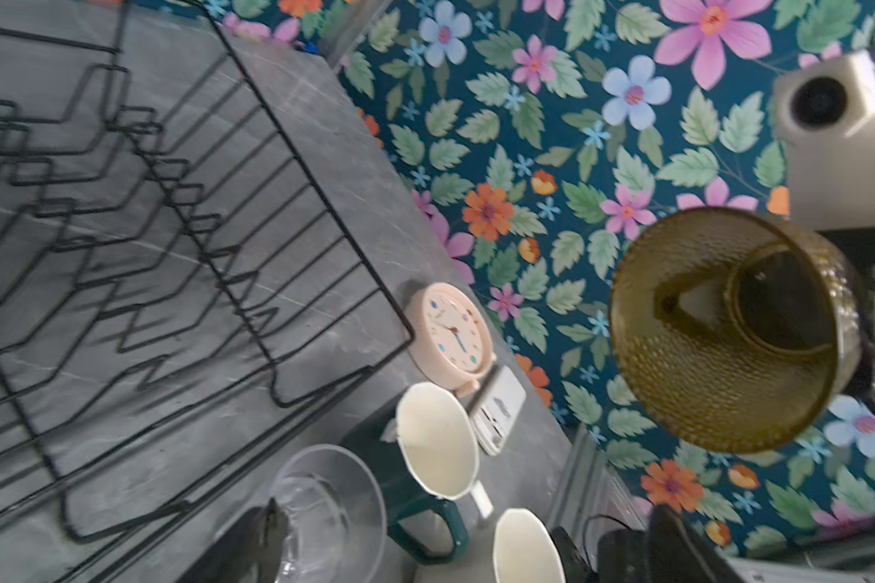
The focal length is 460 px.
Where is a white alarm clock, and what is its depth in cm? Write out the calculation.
Pixel: (451, 351)
Edges: (420, 290), (477, 388)
Size in pixels = sqrt((477 - 420)**2 + (388 - 290)**2) = 113 px
True size ~ 12.9 cm
Distance = focal length * true size / size in pixels = 460 * 12.9 / 113 = 52.5 cm
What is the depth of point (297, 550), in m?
0.341
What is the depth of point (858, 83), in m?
0.195
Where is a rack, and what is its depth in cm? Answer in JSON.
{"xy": [102, 276], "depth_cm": 33.6}
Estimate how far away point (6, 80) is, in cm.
35.8
